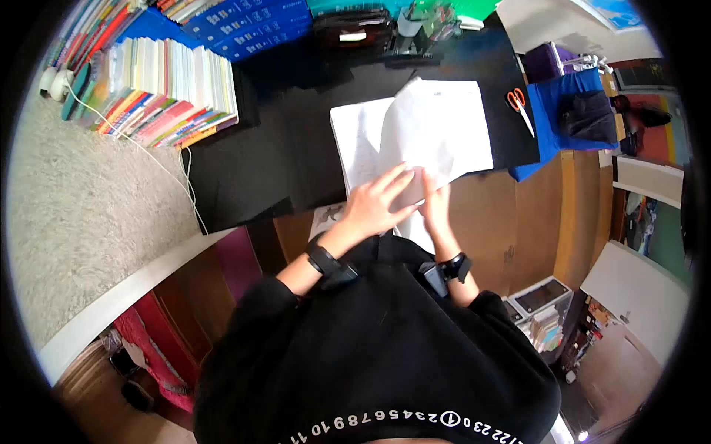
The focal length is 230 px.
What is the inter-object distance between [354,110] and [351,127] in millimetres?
47

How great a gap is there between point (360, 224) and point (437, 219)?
129 mm

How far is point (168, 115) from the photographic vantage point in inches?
16.14

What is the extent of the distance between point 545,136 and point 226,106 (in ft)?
4.77

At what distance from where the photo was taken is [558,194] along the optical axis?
129.0 centimetres

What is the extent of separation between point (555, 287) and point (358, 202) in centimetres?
232.3

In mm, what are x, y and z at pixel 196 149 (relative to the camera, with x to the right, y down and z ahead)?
(-612, -257, 714)

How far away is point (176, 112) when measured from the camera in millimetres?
416

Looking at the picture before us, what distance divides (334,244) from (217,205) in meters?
0.73

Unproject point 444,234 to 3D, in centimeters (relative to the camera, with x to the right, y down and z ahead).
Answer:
(15.6, 3.4, 36.0)

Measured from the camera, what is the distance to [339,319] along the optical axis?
28.7cm

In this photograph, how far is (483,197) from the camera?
5.137ft

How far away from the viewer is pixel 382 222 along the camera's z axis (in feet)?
1.24

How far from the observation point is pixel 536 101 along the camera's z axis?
0.80 meters

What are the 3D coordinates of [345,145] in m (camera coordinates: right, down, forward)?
(-0.019, -0.183, 0.583)

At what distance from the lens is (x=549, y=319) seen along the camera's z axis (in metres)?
1.12

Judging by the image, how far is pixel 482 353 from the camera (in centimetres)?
19.0

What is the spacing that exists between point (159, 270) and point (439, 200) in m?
0.76
